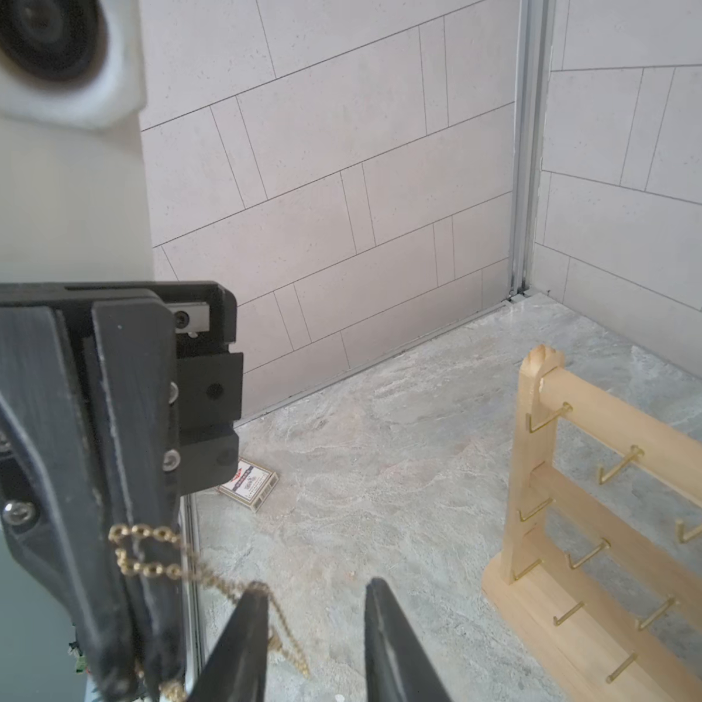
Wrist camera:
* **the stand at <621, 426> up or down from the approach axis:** Down
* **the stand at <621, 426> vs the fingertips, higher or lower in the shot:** Higher
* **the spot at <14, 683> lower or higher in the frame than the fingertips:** Lower
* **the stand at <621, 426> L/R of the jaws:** Right
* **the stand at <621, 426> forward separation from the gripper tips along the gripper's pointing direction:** 0.118 meters
